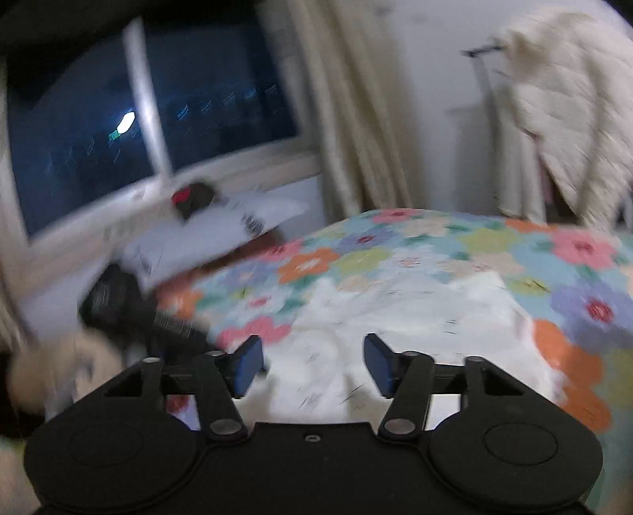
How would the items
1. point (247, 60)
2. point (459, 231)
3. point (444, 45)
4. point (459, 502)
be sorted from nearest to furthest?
1. point (459, 502)
2. point (459, 231)
3. point (444, 45)
4. point (247, 60)

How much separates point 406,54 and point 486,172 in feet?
2.39

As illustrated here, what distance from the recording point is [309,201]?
1.27 metres

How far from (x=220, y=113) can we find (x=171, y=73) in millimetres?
314

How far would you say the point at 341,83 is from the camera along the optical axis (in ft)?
3.22

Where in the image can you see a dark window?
[204,79]

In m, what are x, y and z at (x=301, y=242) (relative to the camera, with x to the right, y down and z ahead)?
(-0.027, -0.097, 0.837)

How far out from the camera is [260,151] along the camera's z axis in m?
1.16

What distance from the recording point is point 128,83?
0.87 metres

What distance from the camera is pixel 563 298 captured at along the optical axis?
0.28 meters

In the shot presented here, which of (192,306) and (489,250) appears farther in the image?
(192,306)

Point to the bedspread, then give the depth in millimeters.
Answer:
(455,245), 540 millimeters

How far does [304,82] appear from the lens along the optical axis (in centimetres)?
105.5

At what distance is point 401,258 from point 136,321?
0.47 metres

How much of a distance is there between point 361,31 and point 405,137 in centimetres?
56.7

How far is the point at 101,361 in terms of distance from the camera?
7.61 inches

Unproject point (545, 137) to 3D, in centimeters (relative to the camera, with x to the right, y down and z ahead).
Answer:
(65.7, -38.9, 56.3)

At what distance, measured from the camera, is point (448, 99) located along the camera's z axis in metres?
1.11

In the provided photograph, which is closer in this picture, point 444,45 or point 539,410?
point 539,410
